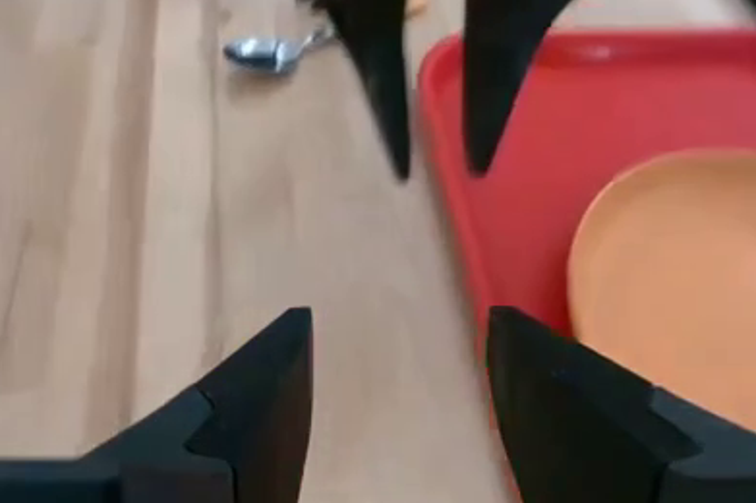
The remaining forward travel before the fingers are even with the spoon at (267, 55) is 375 millimeters.
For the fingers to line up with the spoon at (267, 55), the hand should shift 62 millimeters to the left.
